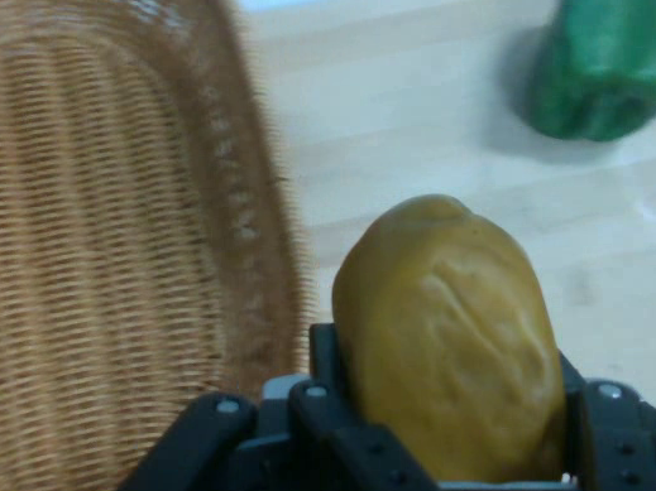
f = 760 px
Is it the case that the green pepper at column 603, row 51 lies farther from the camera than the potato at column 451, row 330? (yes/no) Yes.
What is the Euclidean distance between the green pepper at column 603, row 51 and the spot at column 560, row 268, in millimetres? About 112 mm.
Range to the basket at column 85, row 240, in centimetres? About 39 cm.
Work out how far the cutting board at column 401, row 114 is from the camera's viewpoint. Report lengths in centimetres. About 43 cm.
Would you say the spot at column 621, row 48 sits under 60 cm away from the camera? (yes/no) Yes.
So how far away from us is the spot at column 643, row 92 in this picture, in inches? About 15 in.
